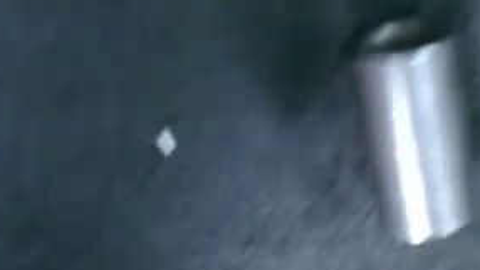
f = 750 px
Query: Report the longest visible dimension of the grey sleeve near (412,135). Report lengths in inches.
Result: 1.5 in
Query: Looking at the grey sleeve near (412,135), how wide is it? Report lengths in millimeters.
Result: 17 mm
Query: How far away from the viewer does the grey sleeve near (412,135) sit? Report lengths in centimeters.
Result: 12.4 cm
